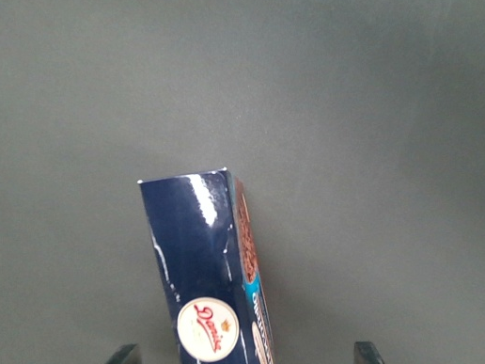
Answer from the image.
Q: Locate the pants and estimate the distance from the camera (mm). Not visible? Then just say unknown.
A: unknown
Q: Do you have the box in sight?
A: yes
